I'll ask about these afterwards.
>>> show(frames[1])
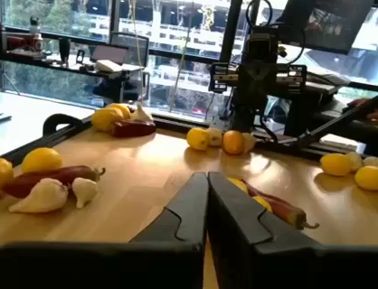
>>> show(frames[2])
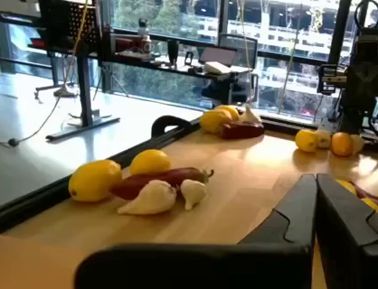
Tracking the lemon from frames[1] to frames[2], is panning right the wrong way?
no
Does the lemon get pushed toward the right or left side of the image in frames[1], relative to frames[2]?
left
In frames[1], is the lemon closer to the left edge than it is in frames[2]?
yes
